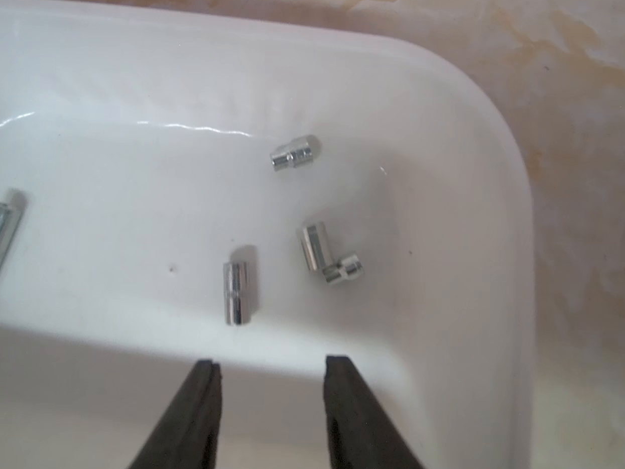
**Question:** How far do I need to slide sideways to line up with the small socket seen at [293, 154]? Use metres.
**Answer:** 0.011 right

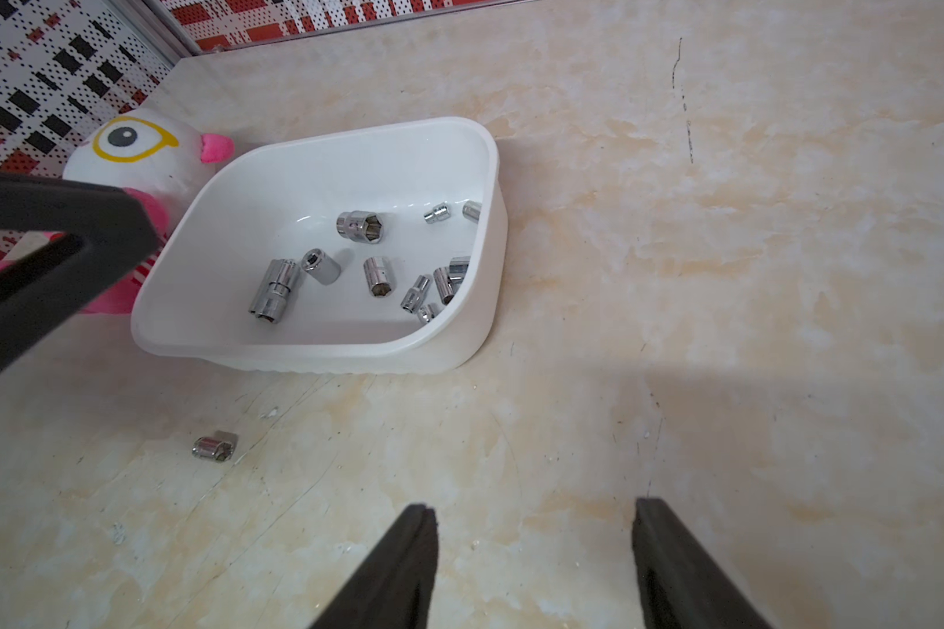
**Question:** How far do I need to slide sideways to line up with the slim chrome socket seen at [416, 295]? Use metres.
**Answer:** 0.086 left

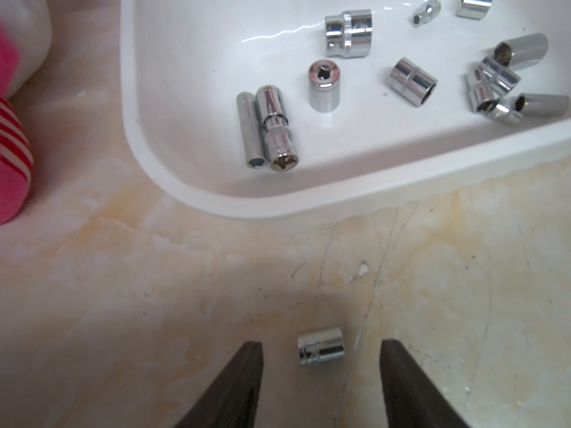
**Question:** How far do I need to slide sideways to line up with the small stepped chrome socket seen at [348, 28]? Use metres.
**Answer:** 0.019 right

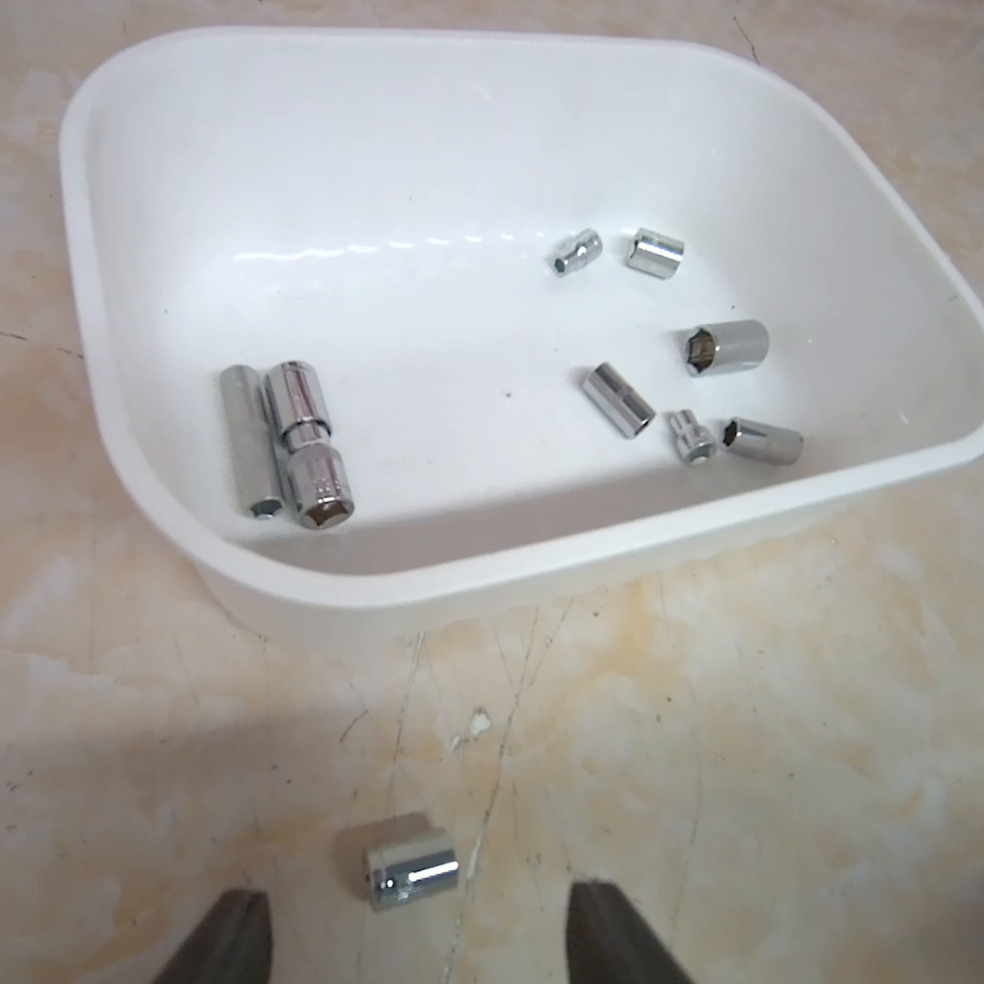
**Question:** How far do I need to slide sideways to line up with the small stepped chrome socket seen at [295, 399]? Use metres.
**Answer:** 0.035 left

